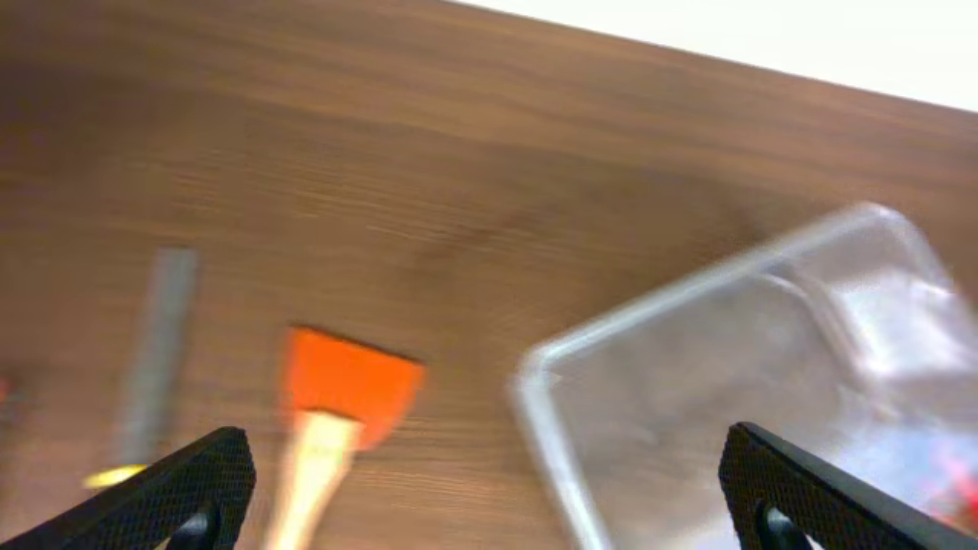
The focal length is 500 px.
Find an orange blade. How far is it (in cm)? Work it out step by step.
Position in the image: (352, 381)
Edges: (287, 372), (406, 411)
Size in the image = sqrt((406 - 287)**2 + (411 - 372)**2) = 125 px
True size ~ 8.9 cm
Distance from the camera = focal length * true size / size in the image = 500 * 8.9 / 125 = 35.6 cm
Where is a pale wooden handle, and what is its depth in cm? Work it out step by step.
Position in the image: (321, 448)
Edges: (280, 475), (333, 492)
Size in the image = sqrt((333 - 280)**2 + (492 - 475)**2) = 56 px
True size ~ 3.7 cm
Distance from the camera = focal length * true size / size in the image = 500 * 3.7 / 56 = 33.0 cm
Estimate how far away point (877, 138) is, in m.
0.53
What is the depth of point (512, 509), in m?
0.36
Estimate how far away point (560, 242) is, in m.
0.42
